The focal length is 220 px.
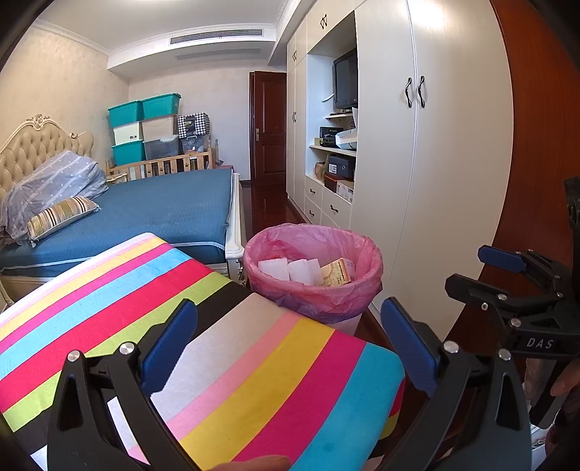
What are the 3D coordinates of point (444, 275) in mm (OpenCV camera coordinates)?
(528, 126, 624)

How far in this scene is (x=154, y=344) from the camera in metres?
0.068

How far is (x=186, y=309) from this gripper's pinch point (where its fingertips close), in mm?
61

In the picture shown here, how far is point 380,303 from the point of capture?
3.407 feet

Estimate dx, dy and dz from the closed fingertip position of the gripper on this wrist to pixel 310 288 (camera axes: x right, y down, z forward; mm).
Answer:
(26, 29, 146)

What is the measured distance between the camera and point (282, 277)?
0.358 m

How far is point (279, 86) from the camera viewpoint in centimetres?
319.0

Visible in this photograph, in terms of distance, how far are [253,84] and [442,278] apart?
151.88 inches

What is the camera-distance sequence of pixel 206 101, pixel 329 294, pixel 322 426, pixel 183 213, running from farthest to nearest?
pixel 206 101 > pixel 183 213 > pixel 329 294 > pixel 322 426

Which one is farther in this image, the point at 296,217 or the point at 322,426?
the point at 296,217

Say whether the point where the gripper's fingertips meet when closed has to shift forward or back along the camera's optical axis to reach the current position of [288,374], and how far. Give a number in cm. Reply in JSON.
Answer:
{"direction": "forward", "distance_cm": 6.8}

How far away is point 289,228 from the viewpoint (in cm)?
47.2

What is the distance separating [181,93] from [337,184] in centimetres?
354.4

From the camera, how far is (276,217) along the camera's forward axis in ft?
8.534

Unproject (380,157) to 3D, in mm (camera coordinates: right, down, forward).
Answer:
(416, -372, 923)

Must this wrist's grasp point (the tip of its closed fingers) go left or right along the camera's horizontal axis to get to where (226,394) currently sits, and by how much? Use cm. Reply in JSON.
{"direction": "left", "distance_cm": 6.1}

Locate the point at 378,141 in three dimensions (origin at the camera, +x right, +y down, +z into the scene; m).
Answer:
(0.413, -0.454, 0.917)

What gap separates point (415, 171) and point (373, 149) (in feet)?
1.048

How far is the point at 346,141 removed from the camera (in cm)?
147.3

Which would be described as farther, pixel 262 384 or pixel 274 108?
pixel 274 108

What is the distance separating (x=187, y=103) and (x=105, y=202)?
2940mm

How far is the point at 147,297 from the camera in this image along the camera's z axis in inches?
11.12

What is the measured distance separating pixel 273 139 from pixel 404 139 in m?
3.222

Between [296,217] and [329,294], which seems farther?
[296,217]

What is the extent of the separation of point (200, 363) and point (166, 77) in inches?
179.21

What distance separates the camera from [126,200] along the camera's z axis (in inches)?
47.78

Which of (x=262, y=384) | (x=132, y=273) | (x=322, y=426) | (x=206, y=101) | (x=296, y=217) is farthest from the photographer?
(x=206, y=101)
